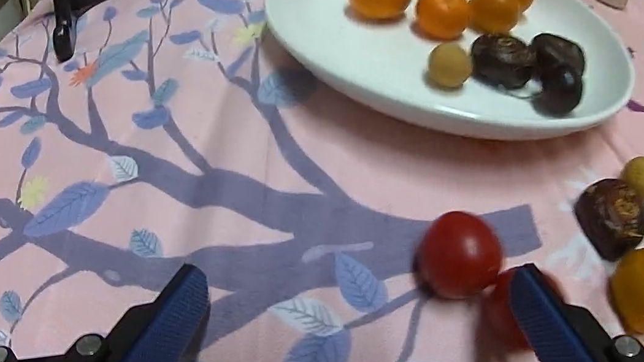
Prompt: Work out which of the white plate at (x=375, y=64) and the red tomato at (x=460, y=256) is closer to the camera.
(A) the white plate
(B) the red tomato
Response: B

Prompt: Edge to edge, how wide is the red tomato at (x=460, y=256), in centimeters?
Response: 3.0cm

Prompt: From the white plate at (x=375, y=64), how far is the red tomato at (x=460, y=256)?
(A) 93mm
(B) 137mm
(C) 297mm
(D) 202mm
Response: B

